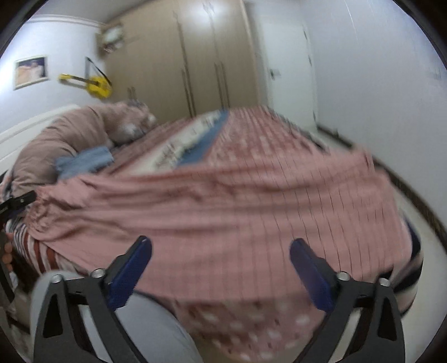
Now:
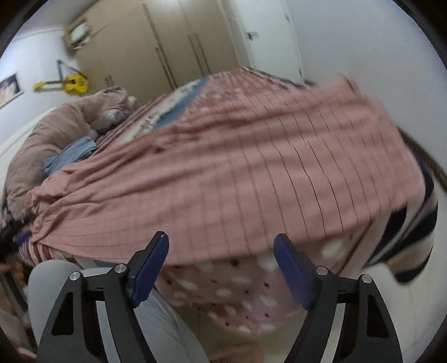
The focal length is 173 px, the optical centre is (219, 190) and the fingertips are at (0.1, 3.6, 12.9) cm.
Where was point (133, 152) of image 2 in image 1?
[168, 191]
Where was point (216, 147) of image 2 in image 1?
[252, 208]
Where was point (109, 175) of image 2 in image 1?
[140, 206]
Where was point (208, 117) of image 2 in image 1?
[245, 176]
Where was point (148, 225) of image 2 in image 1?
[186, 267]
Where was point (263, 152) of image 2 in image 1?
[291, 220]
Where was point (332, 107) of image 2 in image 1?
[349, 183]
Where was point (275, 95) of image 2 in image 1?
[299, 158]
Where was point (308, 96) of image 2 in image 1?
[330, 169]
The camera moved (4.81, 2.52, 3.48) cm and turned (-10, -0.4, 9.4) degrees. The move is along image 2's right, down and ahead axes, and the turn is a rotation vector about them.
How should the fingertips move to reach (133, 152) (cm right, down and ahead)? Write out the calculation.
Same point in image 1: (168, 191)
Lens distortion: too large to triangulate
Depth by eye ≈ 23.3 cm
Right of the camera ≈ -13.0 cm
Down from the camera ≈ -5.7 cm
From the fingertips = (right, down, depth) − fingertips = (-13.0, -5.7, 23.3) − (0.1, 3.6, 12.9) = (-13.1, -9.3, 10.4) cm
Between the fingers? no
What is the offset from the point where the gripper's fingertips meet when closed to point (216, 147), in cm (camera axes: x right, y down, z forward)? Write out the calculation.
Same point in image 1: (252, 208)
Lens distortion: small
Without the rotation = (252, 208) rotated by (10, 0.4, -9.4) degrees = (253, 172)
Shift in x = 253 − 216 = 37 px
Pixels from centre = 253 − 219 = 34 px
Depth = (focal length × move right − pixels from centre × move ahead) / shift = (173 × 4.81 − 34 × 3.48) / 37 = (832.13 − 118.32) / 37 = 713.81 / 37 = 19.3 cm
Right of the camera = (x − centre x) × depth / focal length = (216 − 219) × 19.3 / 173 = -0.3 cm
Down from the camera = (y − centre y) × depth / focal length = (147 − 190) × 19.3 / 173 = -4.8 cm
From the fingertips = (right, down, depth) − fingertips = (-0.3, -4.8, 19.3) − (0.1, 3.6, 12.9) = (-0.4, -8.4, 6.4) cm
Between the fingers? no
